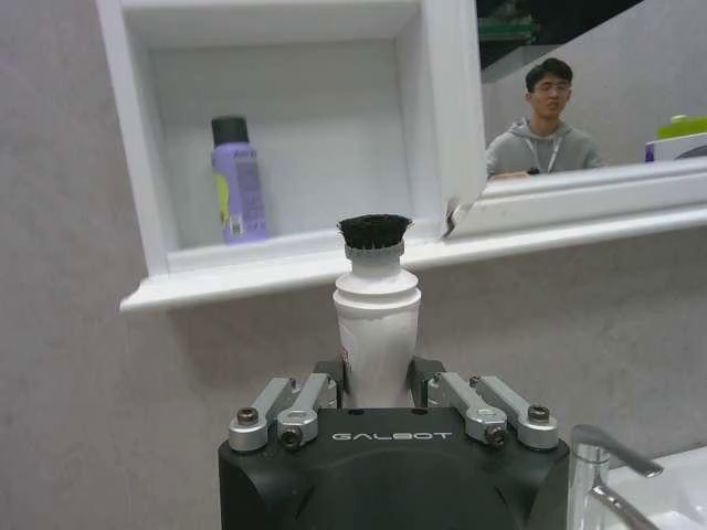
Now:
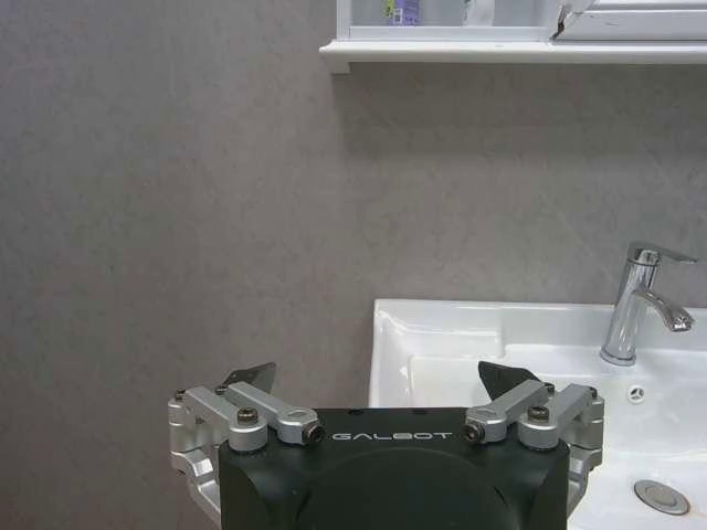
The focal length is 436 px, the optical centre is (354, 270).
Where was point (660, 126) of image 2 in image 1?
[566, 283]
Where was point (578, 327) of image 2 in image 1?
hidden
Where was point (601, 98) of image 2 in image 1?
[501, 264]
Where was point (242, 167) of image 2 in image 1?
[43, 435]
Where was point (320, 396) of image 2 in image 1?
out of view
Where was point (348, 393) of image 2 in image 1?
out of view
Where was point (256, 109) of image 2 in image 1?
[52, 353]
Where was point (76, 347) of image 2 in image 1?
out of view
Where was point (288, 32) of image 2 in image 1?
[84, 245]
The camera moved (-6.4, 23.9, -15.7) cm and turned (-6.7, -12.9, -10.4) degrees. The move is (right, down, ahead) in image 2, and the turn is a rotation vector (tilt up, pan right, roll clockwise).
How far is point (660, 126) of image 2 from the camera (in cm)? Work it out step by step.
Same point in image 1: (566, 283)
Lens distortion: small
Without the rotation = (566, 283) rotated by (6.7, 12.9, 10.4) degrees = (702, 284)
Parallax in y = 284 - 126 = 158 px
Pixels from centre = 284 - 270 = 14 px
Depth = (focal length × move down - pixels from centre × move ahead) / parallax = (436 × 23.9 - 14 × (-15.7)) / 158 = (10420.4 - (-219.8)) / 158 = 10640.2 / 158 = 67.3 cm
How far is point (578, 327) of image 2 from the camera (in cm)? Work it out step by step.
Same point in image 1: hidden, so can't triangulate
Depth ≈ 73.0 cm
